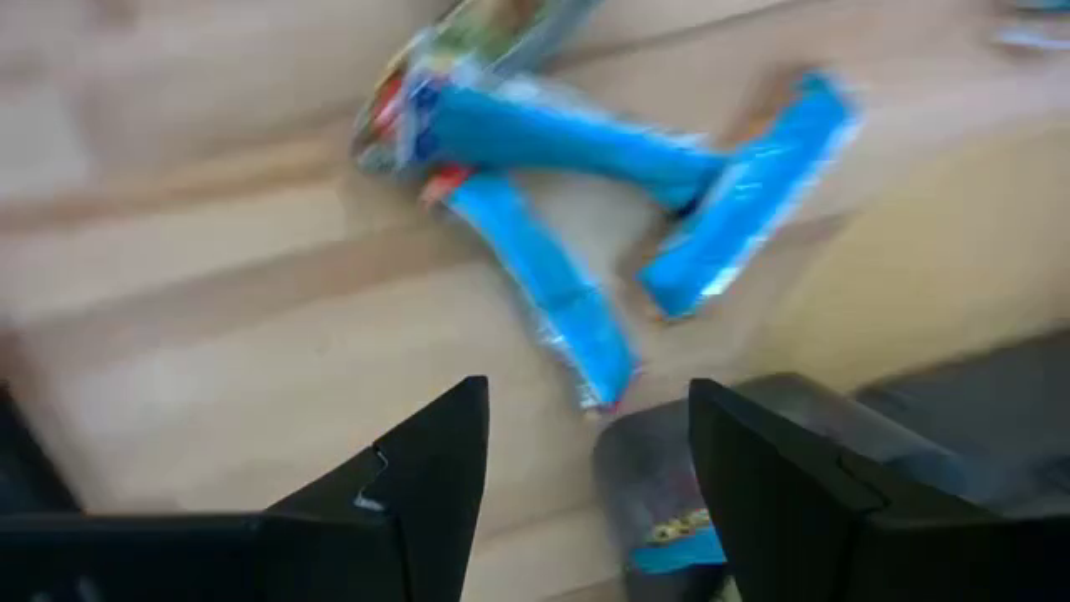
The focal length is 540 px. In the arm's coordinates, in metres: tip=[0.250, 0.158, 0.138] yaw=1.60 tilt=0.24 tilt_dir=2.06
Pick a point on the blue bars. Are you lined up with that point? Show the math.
Blue bars: at (552, 310)
Going straight down, the gripper lands at: (498, 277)
Error right in the image ≈ 0.020 m
Error up in the image ≈ -0.011 m
Image right, in the arm's axes = (cos(yaw), sin(yaw)) = (cos(1.60), sin(1.60)) = (-0.029, 1.000)
Image up, in the arm's axes = (-sin(yaw), cos(yaw)) = (-1.000, -0.029)
Move = error right × image right + error up × image up = 0.020 × (-0.029, 1.000) + (-0.011) × (-1.000, -0.029) = (0.010, 0.020) m
Goal = tip + move = (0.250, 0.158) + (0.010, 0.020) = (0.260, 0.178) m
Distance to move = √(0.010² + 0.020²) = 0.022 m
Lined up (within 0.02 m)? 0.022 ≥ 0.02, so no
